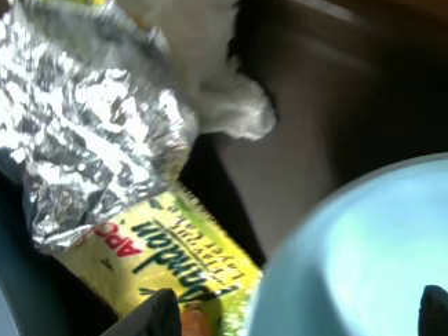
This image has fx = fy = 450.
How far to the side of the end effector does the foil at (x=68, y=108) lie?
It comes to 6 cm left.
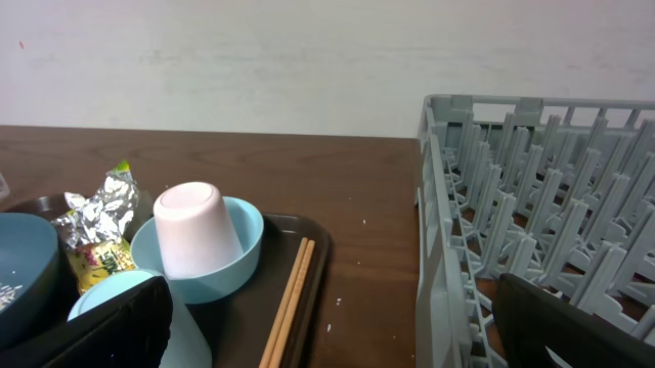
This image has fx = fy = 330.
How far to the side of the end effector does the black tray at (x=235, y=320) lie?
It comes to 8 cm left.
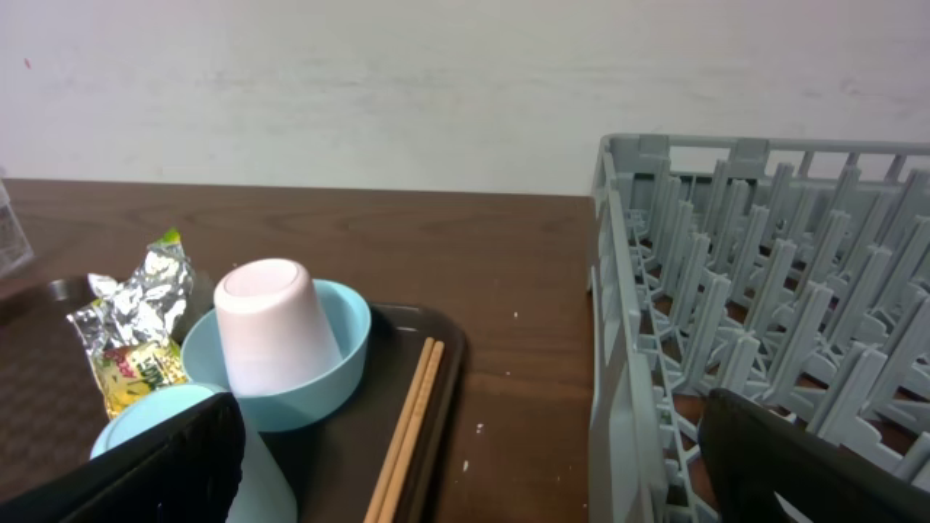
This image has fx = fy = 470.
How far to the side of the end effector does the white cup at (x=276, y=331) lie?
It comes to 11 cm left.
